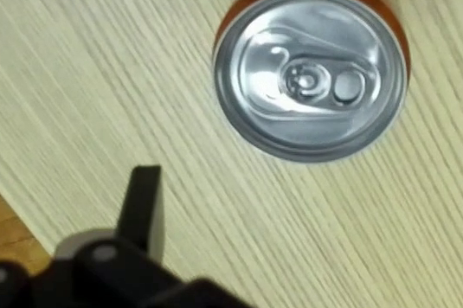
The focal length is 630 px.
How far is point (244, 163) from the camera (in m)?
0.316
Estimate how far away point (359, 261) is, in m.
0.330
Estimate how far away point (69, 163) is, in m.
0.336
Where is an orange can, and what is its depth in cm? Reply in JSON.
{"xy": [310, 60], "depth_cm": 17.3}
